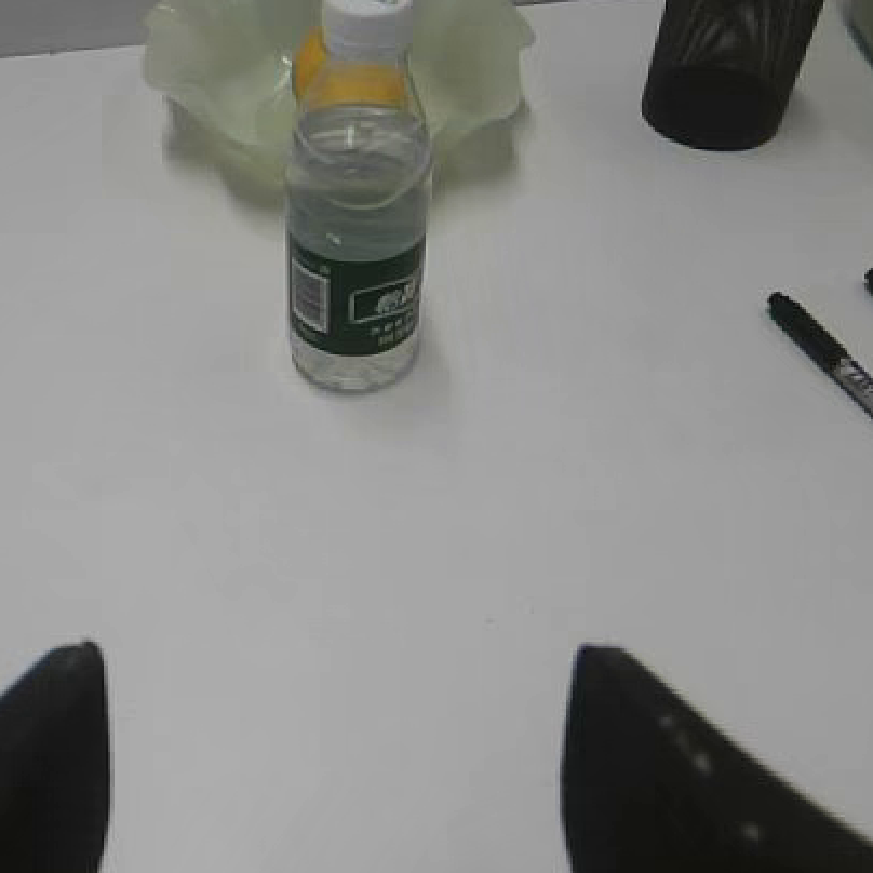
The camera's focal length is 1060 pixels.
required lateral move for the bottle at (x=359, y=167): right
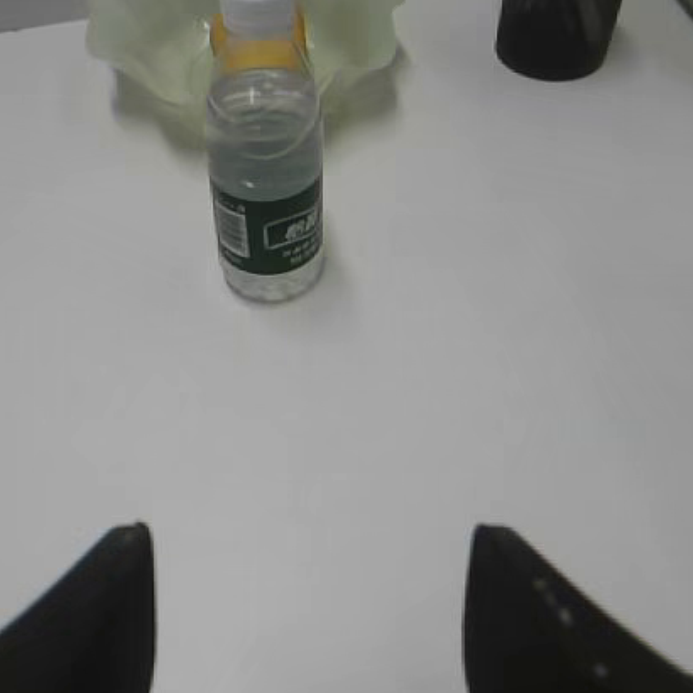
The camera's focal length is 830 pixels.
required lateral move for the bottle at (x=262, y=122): left
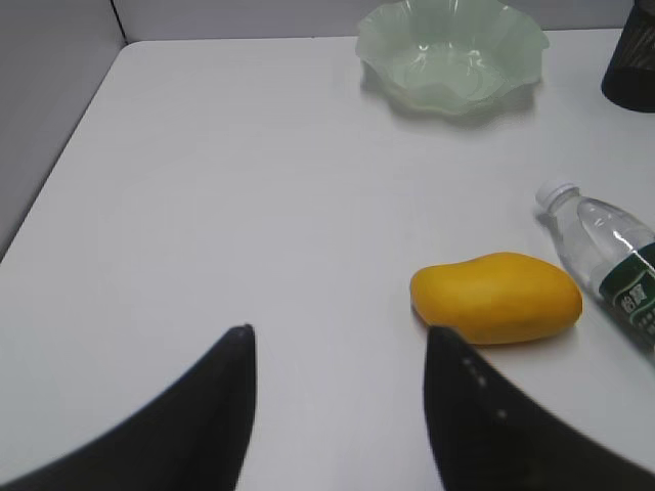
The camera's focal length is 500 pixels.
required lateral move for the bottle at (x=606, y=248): right
